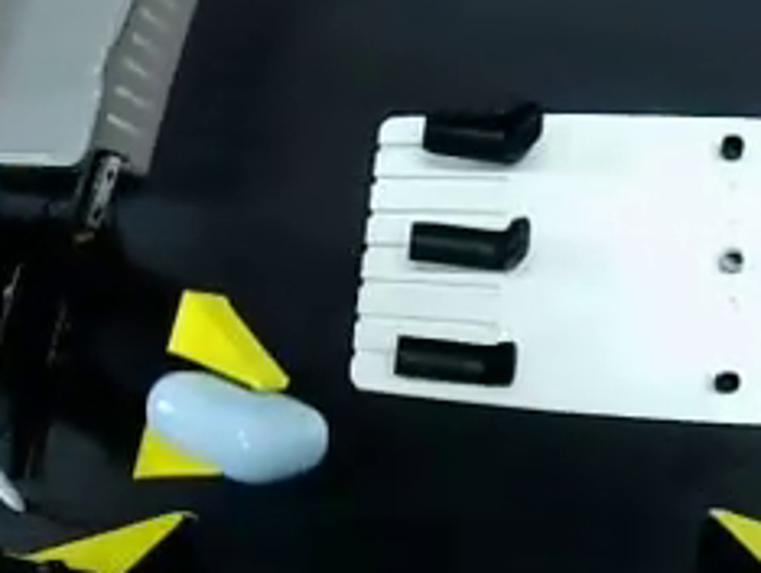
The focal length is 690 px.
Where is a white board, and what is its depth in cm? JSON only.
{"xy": [687, 271], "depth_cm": 33.4}
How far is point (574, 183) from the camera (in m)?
0.358
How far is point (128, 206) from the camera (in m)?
0.448
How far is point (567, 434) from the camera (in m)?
0.341
